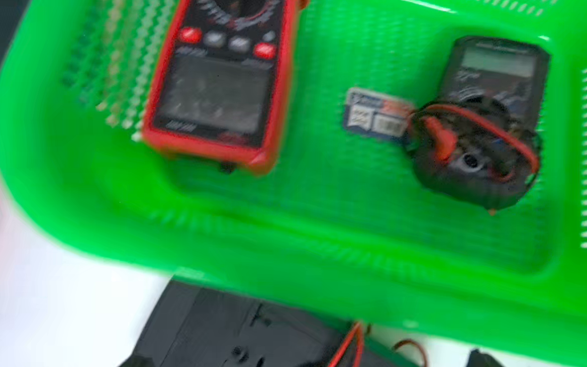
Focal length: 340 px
The camera sees the small black multimeter seen at <481, 112> at a depth of 205 mm.
Checking pixel <329, 92> against the red-and-black multimeter seen at <225, 66>, the one with less depth is the red-and-black multimeter seen at <225, 66>.
The dark green multimeter seen at <241, 364> appears at a camera distance of 198 mm.
Between pixel <403, 358> and pixel <102, 305>, the lens is nearest to pixel <403, 358>.
